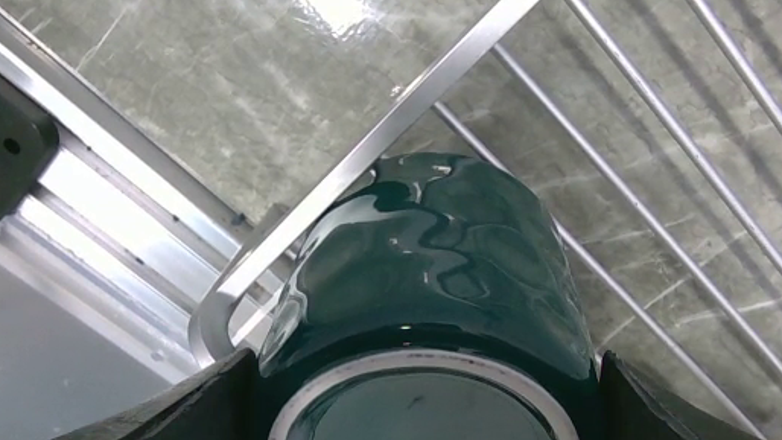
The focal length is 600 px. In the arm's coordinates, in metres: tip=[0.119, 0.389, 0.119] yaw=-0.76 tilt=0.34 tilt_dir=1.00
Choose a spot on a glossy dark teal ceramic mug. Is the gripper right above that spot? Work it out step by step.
Glossy dark teal ceramic mug: at (428, 428)
Where the gripper would land: (427, 369)
Offset right in the picture ≈ 0.003 m
Offset up in the picture ≈ 0.004 m
Picture right, in the arm's axes = (cos(yaw), sin(yaw)) = (cos(-0.76), sin(-0.76)) = (0.725, -0.689)
Picture up, in the arm's axes = (-sin(yaw), cos(yaw)) = (0.689, 0.725)
Move = offset right × picture right + offset up × picture up = 0.003 × (0.725, -0.689) + 0.004 × (0.689, 0.725) = (0.005, 0.001) m
Target = tip + move = (0.119, 0.389) + (0.005, 0.001) = (0.124, 0.390) m
Length of the move = √(0.005² + 0.001²) = 0.005 m
Lined up (within 0.02 m)? 0.005 < 0.02, so yes
